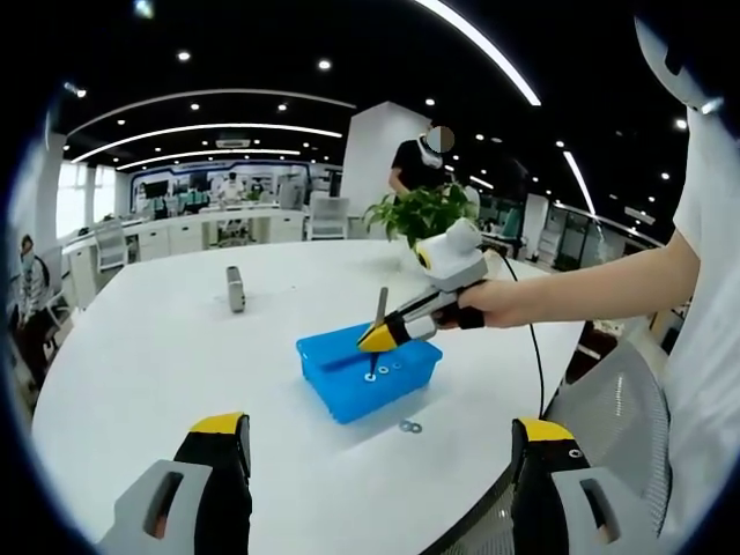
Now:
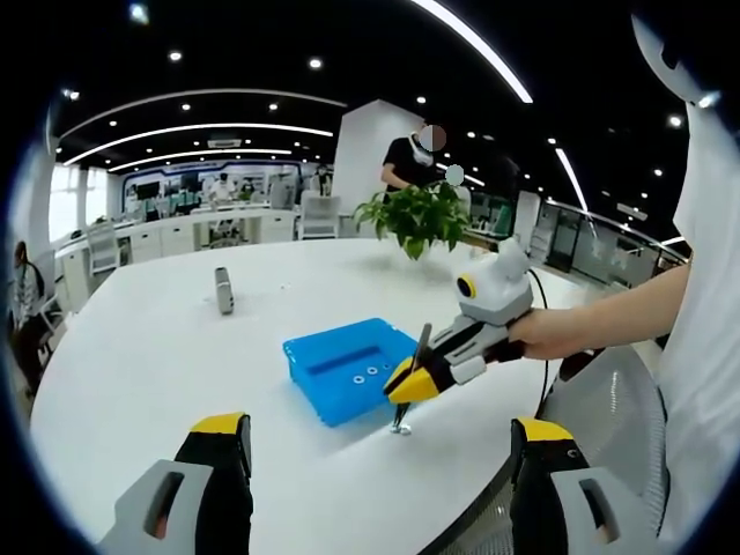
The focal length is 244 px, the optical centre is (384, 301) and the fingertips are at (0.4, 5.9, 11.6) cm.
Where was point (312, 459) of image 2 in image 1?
[323, 457]
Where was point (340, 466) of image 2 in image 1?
[350, 464]
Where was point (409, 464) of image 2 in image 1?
[417, 462]
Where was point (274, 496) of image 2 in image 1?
[282, 494]
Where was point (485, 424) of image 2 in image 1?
[490, 423]
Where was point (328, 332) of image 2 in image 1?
[341, 331]
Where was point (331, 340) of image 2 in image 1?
[343, 339]
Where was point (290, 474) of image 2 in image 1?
[301, 471]
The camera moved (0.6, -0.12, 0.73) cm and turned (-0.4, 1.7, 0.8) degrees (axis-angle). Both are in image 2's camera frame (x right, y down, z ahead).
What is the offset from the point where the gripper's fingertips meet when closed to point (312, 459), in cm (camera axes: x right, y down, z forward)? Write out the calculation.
In image 1: (323, 457)
Lens distortion: too large to triangulate
Depth ≈ 20.3 cm
Right of the camera ≈ -7.3 cm
Down from the camera ≈ 16.0 cm
From the fingertips = (right, down, depth) - fingertips = (-7.3, 16.0, 20.3) - (0.4, 5.9, 11.6) = (-7.7, 10.1, 8.7) cm
Between the fingers? no
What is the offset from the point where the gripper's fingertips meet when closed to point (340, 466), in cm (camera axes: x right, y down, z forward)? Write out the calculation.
In image 1: (350, 464)
Lens distortion: too large to triangulate
Depth ≈ 20.1 cm
Right of the camera ≈ -4.4 cm
Down from the camera ≈ 16.4 cm
From the fingertips = (right, down, depth) - fingertips = (-4.4, 16.4, 20.1) - (0.4, 5.9, 11.6) = (-4.8, 10.5, 8.5) cm
Between the fingers? no
